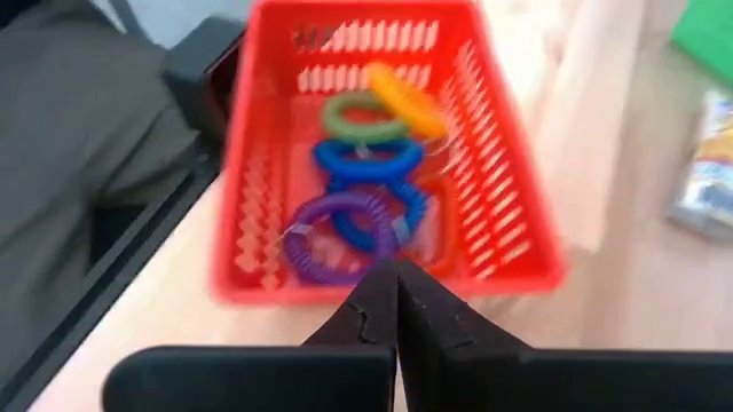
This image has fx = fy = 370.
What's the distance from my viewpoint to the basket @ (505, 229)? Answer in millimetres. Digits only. 151
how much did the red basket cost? can't tell its price from a photo.
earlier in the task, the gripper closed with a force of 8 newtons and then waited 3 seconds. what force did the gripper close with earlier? 8 newtons
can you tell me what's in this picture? a blurry view of a red plastic basket holding colorful rings on a light wooden surface, with a dark gripper at the bottom.
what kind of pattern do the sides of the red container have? rows of slotted holes
